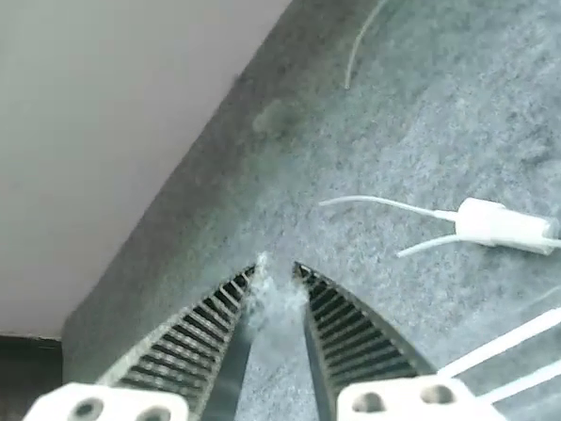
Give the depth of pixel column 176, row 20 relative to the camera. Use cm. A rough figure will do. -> 41cm.
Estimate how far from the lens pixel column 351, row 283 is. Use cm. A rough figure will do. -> 28cm.
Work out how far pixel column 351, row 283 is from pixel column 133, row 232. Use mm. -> 356mm.
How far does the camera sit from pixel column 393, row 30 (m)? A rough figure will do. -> 0.32m.
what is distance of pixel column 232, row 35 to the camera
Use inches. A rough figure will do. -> 17in.
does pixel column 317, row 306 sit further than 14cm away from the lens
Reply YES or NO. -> NO.
